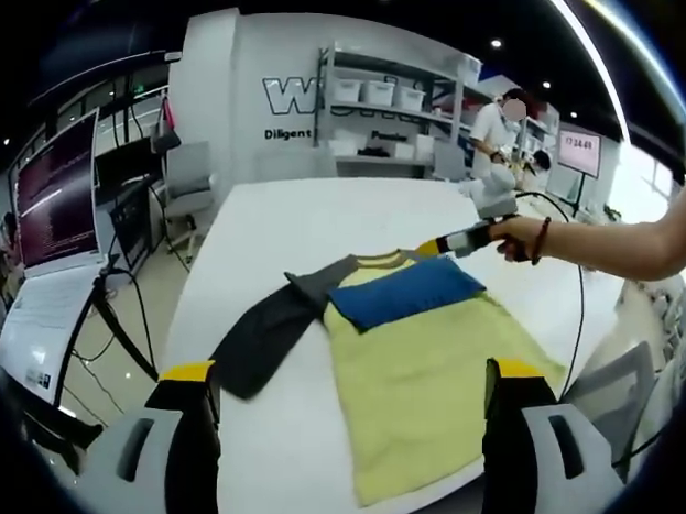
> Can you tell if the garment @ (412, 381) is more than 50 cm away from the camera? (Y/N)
N
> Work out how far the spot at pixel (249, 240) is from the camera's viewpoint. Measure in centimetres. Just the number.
55.1
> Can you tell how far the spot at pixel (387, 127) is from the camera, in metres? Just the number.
2.632
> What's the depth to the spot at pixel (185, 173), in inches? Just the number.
68.0
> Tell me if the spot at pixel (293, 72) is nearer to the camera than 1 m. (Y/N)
N
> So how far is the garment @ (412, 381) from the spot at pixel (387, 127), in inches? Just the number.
119.2
